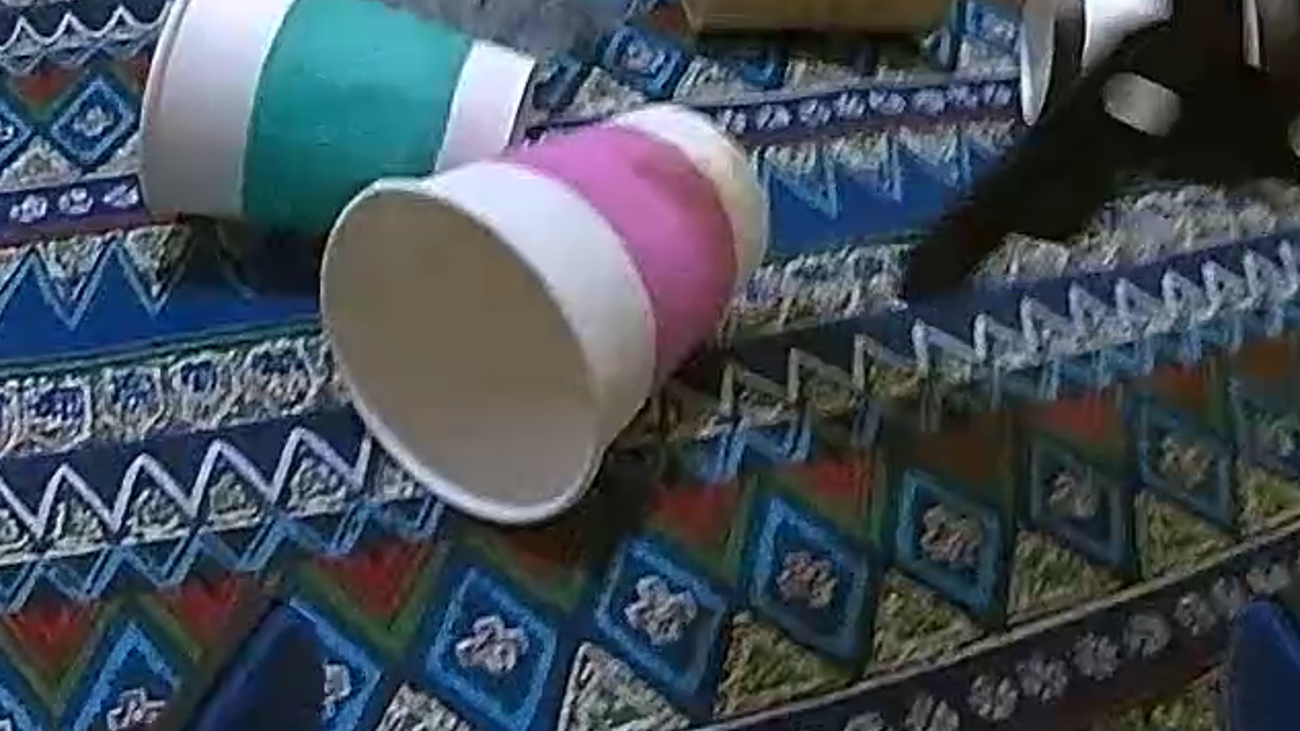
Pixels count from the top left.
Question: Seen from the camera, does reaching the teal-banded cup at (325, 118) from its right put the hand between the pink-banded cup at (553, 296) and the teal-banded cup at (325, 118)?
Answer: yes

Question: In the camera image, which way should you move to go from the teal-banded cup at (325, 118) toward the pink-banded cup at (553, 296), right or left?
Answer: right

